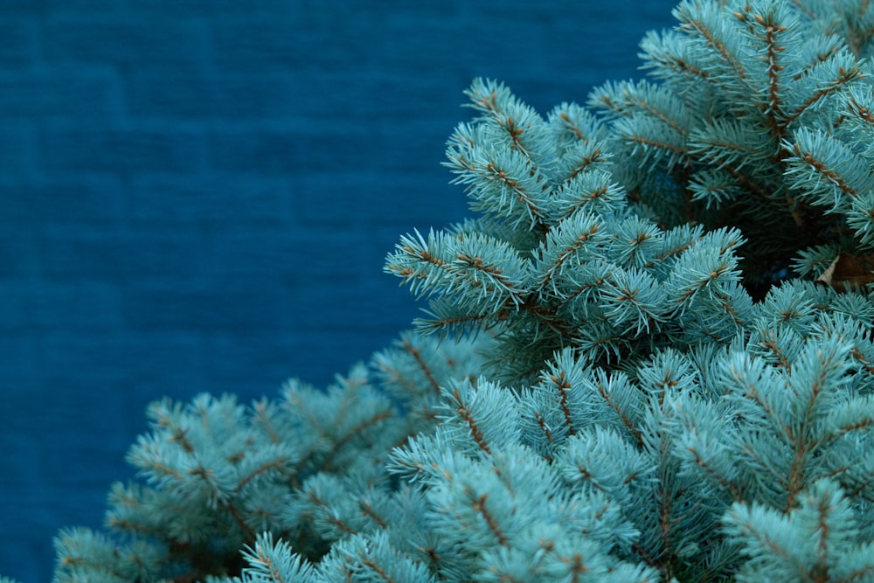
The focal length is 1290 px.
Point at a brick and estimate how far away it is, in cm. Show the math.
Position in the image: (374, 198)
Edges: (295, 198), (463, 200)
Size in the image = √((463 - 295)² + (200 - 198)²) = 168 px
Actual size ≈ 20.0 cm
Distance = focal length × actual size / size in the image = 1290 × 20.0 / 168 = 153.6 cm
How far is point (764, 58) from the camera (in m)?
0.90
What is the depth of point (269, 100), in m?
1.53
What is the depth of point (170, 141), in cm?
153.4
